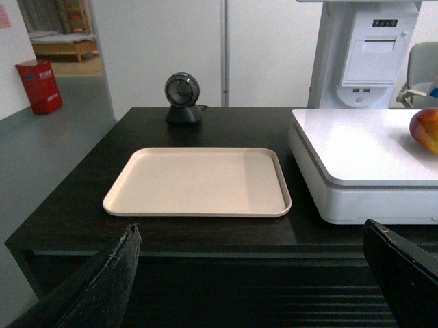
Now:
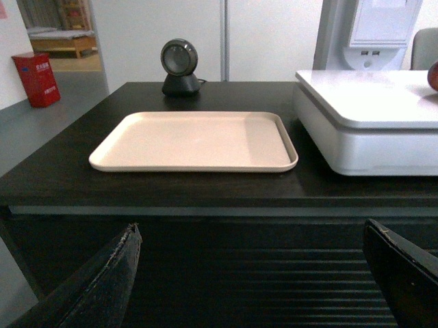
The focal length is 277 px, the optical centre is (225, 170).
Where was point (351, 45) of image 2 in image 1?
[343, 84]
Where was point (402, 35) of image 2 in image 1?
[390, 76]
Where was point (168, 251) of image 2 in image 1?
[175, 288]
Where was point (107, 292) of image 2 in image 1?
on the gripper
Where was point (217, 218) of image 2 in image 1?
[219, 261]
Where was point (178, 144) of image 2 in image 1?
[183, 184]
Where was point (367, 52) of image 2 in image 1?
[358, 90]
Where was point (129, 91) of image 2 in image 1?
[134, 118]
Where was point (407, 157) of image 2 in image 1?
[387, 210]
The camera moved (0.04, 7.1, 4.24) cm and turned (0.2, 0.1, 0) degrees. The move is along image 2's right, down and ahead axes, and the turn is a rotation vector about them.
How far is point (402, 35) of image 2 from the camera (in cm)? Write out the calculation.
Same point in image 1: (390, 76)
Lens distortion: small
With the camera's turn undone = (390, 76) rotated by (-0.2, -0.1, 0) degrees = (389, 77)
Parallax in y = 77 − 35 = 42 px
Pixels from centre = 77 − 170 = -93 px
Depth = (focal length × move down − pixels from centre × move ahead) / parallax = (277 × 7.1 − (-93) × 4.24) / 42 = (1966.7 − (-394.32)) / 42 = 2361.02 / 42 = 56.2 cm
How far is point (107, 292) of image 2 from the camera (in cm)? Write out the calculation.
Same point in image 1: it moves with the camera, so can't triangulate
Depth by eye ≈ 7.7 cm
